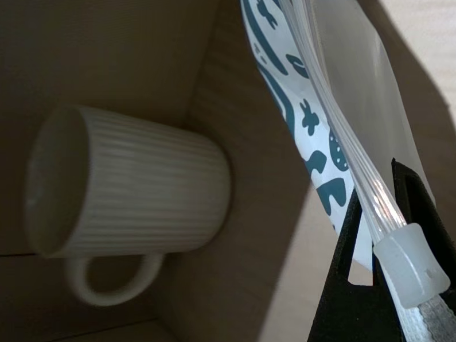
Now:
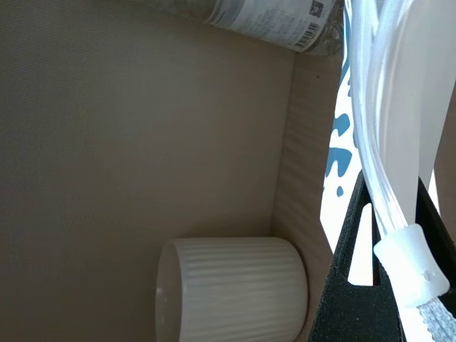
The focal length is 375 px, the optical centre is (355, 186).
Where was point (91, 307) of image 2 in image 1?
out of view
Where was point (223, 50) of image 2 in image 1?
out of view
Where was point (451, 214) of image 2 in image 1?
[416, 106]
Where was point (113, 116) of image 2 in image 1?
out of view
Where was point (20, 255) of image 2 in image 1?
out of view
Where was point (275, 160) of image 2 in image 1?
[198, 53]
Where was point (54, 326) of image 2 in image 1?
out of view
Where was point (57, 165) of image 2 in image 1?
out of view
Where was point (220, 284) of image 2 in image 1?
[134, 163]
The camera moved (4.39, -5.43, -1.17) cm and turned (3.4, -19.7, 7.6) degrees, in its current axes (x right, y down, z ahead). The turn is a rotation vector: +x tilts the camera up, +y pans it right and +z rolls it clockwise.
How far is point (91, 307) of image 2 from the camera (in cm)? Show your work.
In image 1: out of view, so can't triangulate
Depth ≈ 28.3 cm
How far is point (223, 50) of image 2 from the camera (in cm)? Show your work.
In image 1: out of view, so can't triangulate
Depth ≈ 29.9 cm
